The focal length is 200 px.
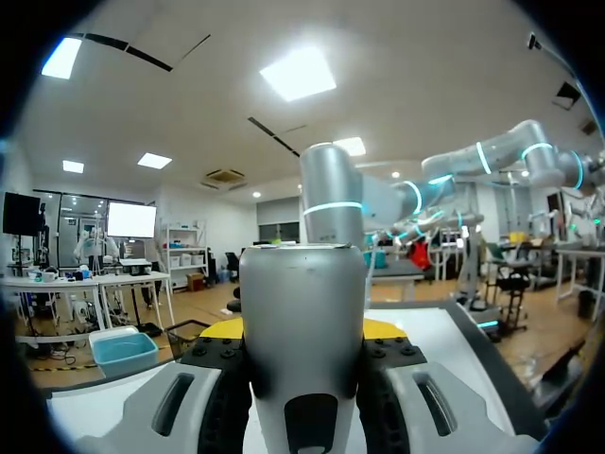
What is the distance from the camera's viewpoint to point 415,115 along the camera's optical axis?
208.0 cm

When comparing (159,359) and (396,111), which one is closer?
(159,359)

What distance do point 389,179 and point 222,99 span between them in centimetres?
391.4

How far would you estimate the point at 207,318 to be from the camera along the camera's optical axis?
240.7cm

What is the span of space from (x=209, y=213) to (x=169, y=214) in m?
1.193

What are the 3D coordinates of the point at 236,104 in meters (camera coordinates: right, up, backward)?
(-0.822, 1.512, -1.882)

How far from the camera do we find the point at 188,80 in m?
1.311

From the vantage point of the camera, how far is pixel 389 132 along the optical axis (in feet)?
8.549

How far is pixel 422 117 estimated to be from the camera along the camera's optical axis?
2.085 meters

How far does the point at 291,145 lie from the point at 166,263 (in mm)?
3701

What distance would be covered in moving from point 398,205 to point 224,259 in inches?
221.25

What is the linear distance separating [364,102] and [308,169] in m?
2.313

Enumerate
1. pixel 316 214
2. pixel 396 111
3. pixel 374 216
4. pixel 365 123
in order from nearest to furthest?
pixel 316 214, pixel 374 216, pixel 396 111, pixel 365 123

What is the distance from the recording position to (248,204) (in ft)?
20.222

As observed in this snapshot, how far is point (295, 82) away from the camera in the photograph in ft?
5.120

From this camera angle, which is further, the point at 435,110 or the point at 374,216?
the point at 435,110

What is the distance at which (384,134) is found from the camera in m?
2.668

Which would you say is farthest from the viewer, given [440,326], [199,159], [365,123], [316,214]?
[199,159]

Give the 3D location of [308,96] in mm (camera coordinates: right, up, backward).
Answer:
(16, 1544, -1880)

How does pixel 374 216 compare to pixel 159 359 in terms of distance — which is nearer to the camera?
pixel 374 216

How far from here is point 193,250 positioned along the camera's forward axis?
4243 mm

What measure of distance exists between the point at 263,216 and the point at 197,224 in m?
2.008

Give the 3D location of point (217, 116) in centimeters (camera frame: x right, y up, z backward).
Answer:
(-113.4, 148.6, -204.5)
